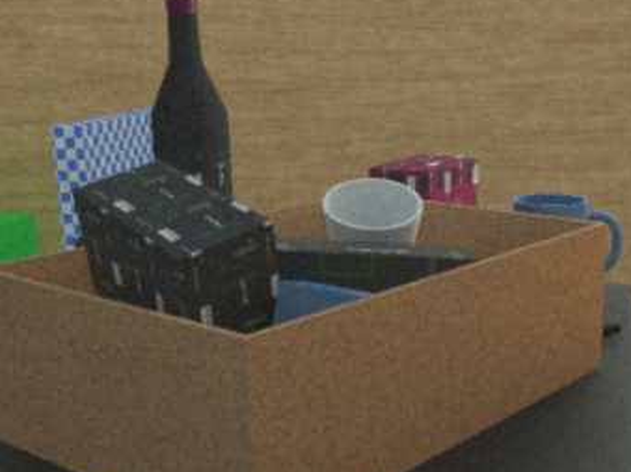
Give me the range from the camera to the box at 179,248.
588 millimeters
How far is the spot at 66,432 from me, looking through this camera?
653 millimeters
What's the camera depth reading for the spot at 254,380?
523 millimeters
